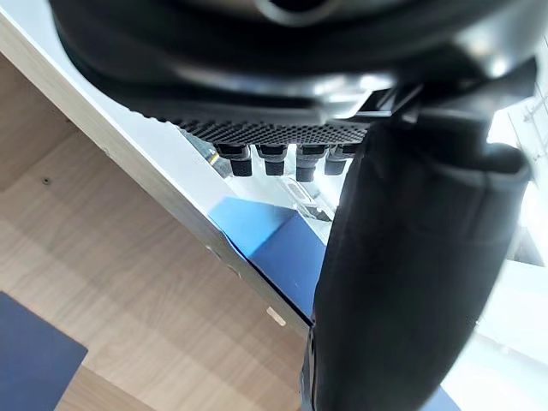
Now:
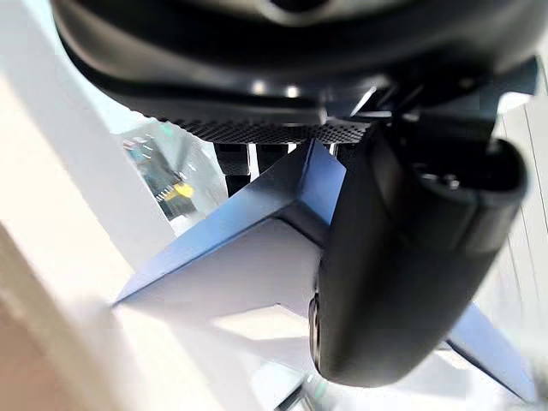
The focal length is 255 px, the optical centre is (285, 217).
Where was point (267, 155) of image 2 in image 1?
on the gripper
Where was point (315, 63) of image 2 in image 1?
on the gripper
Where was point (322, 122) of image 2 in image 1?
on the gripper
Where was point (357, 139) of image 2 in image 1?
on the gripper
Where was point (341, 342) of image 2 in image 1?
on the gripper
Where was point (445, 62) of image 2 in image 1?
on the gripper
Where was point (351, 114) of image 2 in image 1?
on the gripper
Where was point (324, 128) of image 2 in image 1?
on the gripper
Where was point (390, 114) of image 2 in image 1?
on the gripper
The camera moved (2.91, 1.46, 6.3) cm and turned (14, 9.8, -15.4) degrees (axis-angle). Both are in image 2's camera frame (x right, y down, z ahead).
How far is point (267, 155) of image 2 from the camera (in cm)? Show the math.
In image 1: it moves with the camera, so can't triangulate
Depth ≈ 11.3 cm
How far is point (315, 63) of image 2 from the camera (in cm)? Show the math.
In image 1: it moves with the camera, so can't triangulate
Depth ≈ 4.6 cm
